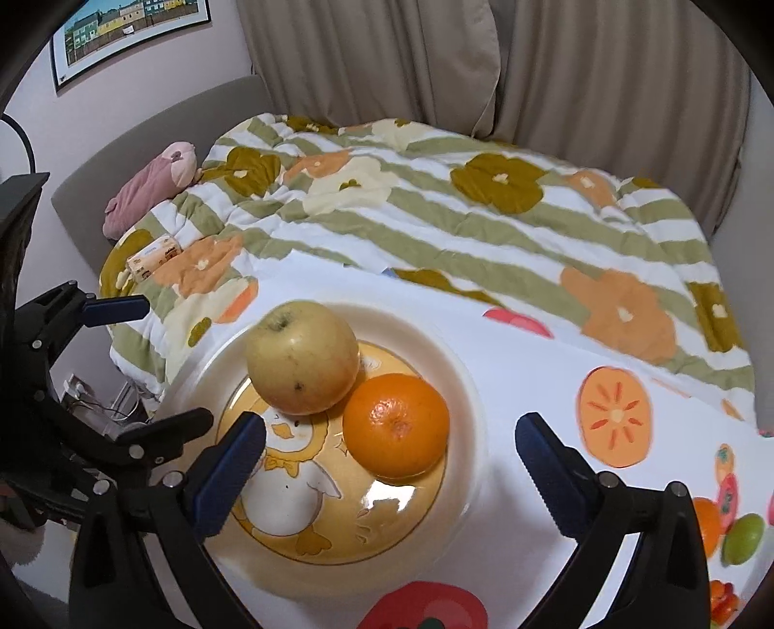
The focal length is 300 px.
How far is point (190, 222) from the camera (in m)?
0.656
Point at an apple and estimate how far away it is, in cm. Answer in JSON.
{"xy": [303, 358], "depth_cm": 15.1}
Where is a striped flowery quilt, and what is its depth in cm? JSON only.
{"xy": [436, 213], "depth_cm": 61.5}
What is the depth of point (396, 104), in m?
0.906
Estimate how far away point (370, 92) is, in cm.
92.2
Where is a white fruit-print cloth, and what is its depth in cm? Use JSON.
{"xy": [532, 368], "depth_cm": 20.3}
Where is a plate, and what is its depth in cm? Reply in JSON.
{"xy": [465, 387], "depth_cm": 16.4}
